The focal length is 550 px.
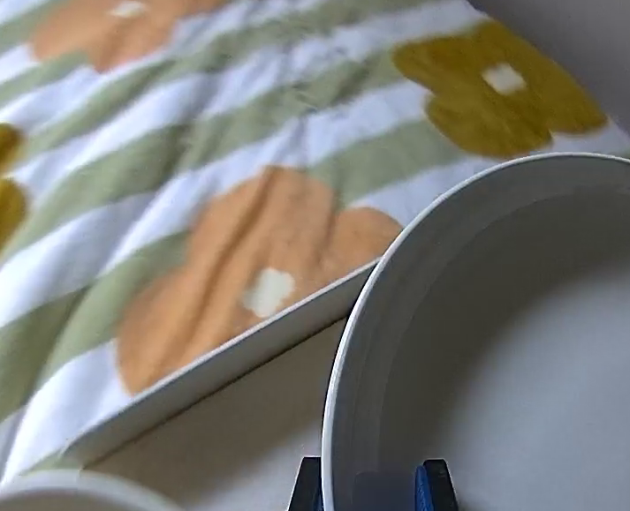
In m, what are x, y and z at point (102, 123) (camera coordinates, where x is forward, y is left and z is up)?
(0.633, 0.265, 0.171)

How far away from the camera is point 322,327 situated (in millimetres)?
294

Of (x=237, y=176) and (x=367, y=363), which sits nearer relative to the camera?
(x=367, y=363)

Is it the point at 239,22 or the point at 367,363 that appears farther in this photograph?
the point at 239,22

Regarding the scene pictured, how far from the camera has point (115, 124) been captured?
2.077ft

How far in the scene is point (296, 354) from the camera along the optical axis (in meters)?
0.29

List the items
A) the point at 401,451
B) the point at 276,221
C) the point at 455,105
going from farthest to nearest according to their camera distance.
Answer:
the point at 455,105, the point at 276,221, the point at 401,451

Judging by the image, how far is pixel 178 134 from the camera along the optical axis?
630 millimetres

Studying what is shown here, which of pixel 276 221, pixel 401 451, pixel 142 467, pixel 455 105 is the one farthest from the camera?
pixel 455 105

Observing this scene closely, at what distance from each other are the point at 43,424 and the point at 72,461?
238 millimetres

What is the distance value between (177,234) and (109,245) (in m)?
0.07

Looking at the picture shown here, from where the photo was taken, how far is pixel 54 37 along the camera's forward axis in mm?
731

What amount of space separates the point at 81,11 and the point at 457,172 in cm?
64.8

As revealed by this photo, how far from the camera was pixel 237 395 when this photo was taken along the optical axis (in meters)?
0.27

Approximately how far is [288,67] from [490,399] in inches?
25.95

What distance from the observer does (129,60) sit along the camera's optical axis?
70.2 cm

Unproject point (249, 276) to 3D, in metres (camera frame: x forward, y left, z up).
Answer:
(0.542, 0.065, -0.020)

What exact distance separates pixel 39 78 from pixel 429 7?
612mm

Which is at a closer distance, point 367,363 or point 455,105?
point 367,363

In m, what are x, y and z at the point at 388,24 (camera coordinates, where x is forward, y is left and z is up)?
(0.783, -0.103, 0.361)

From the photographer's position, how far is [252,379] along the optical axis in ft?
0.91

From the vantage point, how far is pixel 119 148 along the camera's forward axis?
608 mm

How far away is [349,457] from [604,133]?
2.429 ft
